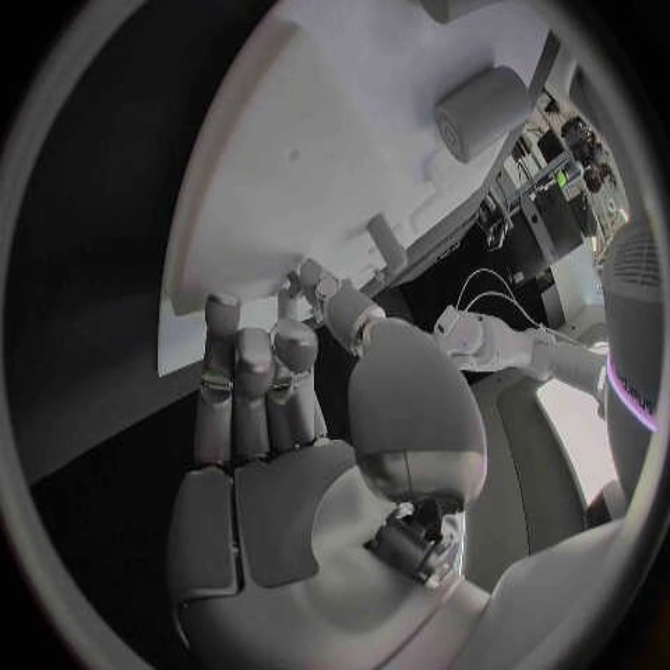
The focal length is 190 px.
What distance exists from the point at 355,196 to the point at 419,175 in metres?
0.089

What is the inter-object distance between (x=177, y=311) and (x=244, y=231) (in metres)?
0.049

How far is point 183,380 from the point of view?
20.8 centimetres

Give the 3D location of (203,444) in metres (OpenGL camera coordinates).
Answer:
(-0.063, -0.044, -0.073)

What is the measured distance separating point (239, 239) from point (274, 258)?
30 millimetres

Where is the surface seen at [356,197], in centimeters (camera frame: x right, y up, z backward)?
(1.5, 6.2, -9.6)

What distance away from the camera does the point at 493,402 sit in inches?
76.92

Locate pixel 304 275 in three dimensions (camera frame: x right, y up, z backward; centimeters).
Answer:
(-1.6, 2.9, -11.5)

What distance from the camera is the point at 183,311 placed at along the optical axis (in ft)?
0.256

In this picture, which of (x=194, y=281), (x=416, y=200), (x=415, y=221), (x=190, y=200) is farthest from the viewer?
(x=415, y=221)

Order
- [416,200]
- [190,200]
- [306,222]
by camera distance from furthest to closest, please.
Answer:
[416,200], [306,222], [190,200]

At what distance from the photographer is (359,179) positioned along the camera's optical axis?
83mm

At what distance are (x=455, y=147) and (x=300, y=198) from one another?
0.318ft

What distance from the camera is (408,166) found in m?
0.110

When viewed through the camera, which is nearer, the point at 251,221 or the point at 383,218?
the point at 251,221

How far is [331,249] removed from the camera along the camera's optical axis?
135 mm

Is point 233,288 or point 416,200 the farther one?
point 416,200

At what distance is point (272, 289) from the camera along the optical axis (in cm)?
12.9

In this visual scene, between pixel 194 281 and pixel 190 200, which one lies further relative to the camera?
pixel 194 281

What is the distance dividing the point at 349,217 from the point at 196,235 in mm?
90

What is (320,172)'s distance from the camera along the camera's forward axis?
0.066 meters

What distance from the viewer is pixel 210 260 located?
67mm

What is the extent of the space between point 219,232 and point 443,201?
27.7 centimetres
